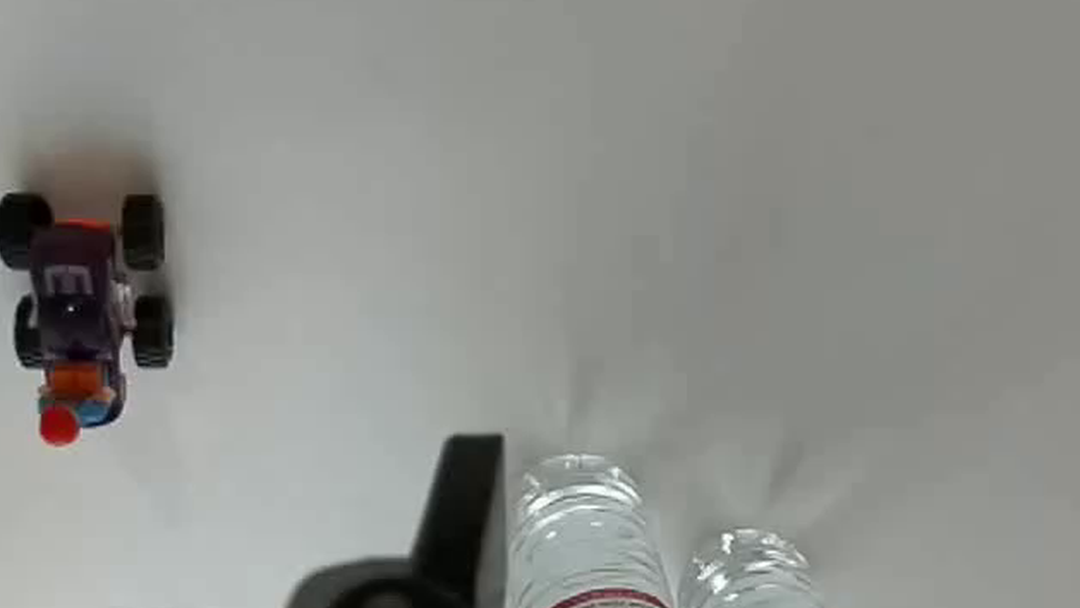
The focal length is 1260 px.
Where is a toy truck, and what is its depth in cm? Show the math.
Pixel: (74, 289)
Edge pixels: (78, 218), (96, 427)
Size in pixels = √((96 − 78)² + (427 − 218)²) = 210 px
Real size ≈ 7.3 cm
Depth = focal length × real size ÷ size in pixels = 1260 × 7.3 ÷ 210 = 43.8 cm
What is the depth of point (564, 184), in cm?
49.1
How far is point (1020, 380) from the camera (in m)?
0.57
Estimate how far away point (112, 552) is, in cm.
53.6
